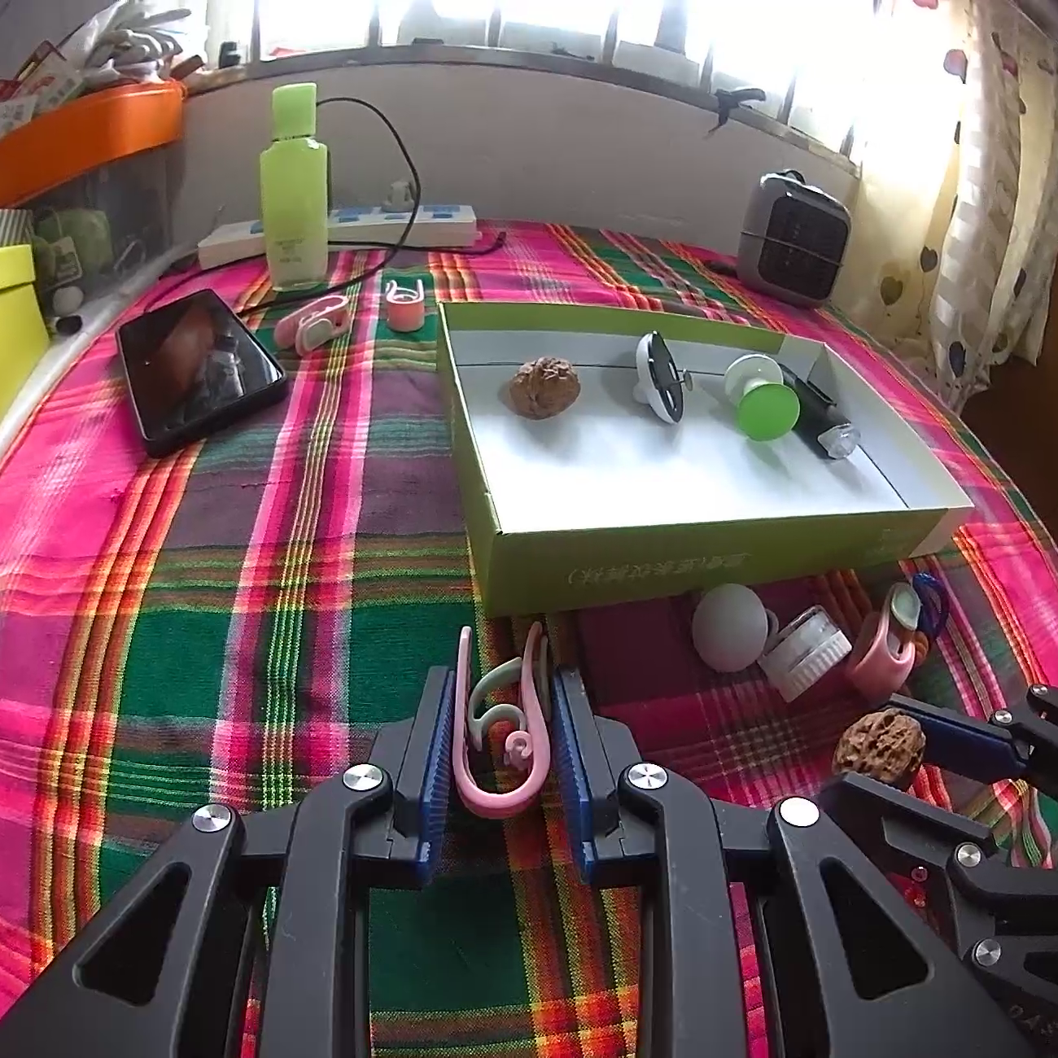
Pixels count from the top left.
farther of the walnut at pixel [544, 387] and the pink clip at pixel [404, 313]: pink clip
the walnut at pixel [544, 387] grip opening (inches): 1.1
